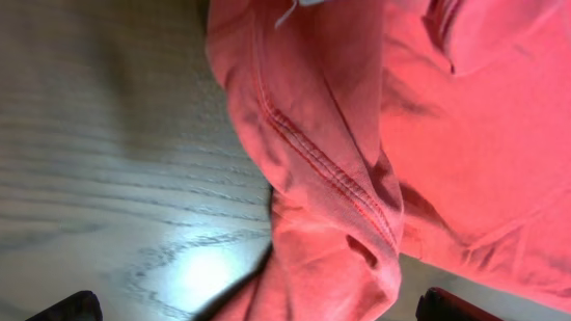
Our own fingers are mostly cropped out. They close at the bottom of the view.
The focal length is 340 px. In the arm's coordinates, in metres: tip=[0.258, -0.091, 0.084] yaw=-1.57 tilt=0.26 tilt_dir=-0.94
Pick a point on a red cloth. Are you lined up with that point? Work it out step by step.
Red cloth: pixel (408, 102)
Where the gripper would land: (221, 197)
Error right in the picture ≈ 0.105 m
Error up in the picture ≈ 0.052 m
Picture right, in the arm's axes = (cos(yaw), sin(yaw)) = (cos(-1.57), sin(-1.57)) = (0.001, -1.000)
Picture up, in the arm's axes = (-sin(yaw), cos(yaw)) = (1.000, 0.001)
Move = error right * picture right + error up * picture up = 0.105 * (0.001, -1.000) + 0.052 * (1.000, 0.001) = (0.052, -0.105) m
New position = tip + move = (0.258, -0.091) + (0.052, -0.105) = (0.310, -0.196) m
Length of the move = sqrt(0.052^2 + (-0.105)^2) = 0.117 m
Lined up (within 0.02 m)? 0.117 >= 0.02, so no
